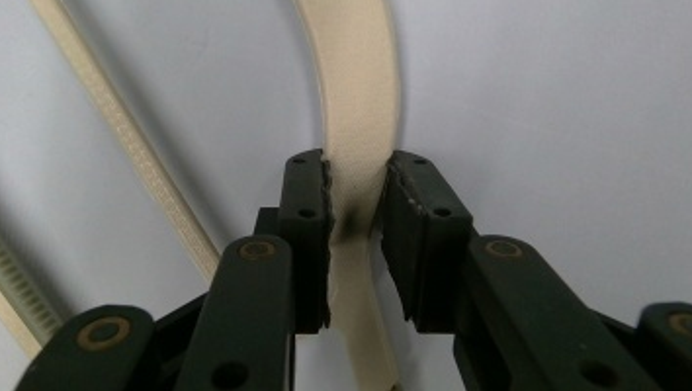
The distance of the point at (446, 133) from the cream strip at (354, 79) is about 29 millimetres.
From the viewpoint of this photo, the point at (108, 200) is 109 millimetres away.
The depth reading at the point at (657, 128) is 103 millimetres.
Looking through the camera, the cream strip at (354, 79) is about 88 millimetres away.
